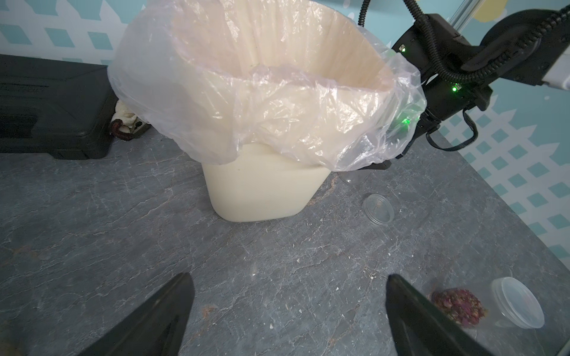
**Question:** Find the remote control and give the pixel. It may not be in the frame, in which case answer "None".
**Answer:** None

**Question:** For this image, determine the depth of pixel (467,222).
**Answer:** ~483 mm

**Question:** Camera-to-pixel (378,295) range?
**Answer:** ~338 mm

